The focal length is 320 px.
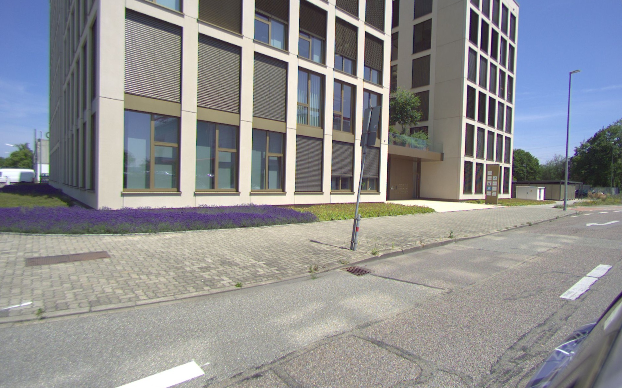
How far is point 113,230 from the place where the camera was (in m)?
8.35

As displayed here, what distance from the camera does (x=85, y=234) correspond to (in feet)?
26.4

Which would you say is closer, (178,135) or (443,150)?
(178,135)

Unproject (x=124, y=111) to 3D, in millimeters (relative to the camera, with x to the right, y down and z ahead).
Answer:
(-7280, -3034, 12849)

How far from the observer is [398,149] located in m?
26.3

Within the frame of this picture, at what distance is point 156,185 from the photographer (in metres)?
13.1

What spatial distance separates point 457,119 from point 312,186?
64.3 feet

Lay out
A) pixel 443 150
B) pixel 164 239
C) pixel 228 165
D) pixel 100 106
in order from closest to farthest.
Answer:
1. pixel 164 239
2. pixel 100 106
3. pixel 228 165
4. pixel 443 150

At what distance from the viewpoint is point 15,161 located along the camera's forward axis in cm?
6670

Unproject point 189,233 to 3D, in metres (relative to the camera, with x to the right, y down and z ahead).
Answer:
(-3.27, 1.18, 8.96)

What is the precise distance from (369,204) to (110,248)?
14.0 m

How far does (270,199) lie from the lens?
16.1 metres

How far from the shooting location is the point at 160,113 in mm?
12699

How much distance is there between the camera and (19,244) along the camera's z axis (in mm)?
6933

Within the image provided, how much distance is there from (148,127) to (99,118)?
5.89 feet

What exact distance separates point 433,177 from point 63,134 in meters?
31.8

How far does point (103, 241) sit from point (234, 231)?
3.39 meters

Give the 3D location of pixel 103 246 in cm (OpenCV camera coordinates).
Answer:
(-447, 119, 709)

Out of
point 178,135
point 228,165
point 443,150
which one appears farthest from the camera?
point 443,150

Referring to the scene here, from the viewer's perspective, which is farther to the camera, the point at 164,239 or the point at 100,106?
the point at 100,106

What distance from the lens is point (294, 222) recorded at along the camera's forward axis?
38.9ft

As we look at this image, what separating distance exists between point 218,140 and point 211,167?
1279 millimetres

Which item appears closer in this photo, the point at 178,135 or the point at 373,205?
the point at 178,135
